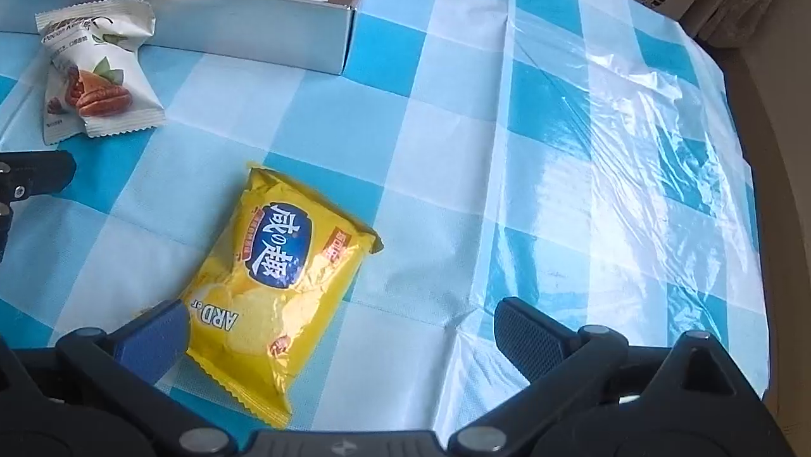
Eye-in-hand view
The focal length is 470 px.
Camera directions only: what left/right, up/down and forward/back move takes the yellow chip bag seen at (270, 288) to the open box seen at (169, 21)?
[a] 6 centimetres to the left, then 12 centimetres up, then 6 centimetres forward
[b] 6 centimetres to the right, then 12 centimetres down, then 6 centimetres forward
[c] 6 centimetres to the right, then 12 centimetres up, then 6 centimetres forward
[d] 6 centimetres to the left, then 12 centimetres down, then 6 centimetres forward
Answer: a
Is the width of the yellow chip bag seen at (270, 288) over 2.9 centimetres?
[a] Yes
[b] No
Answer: a
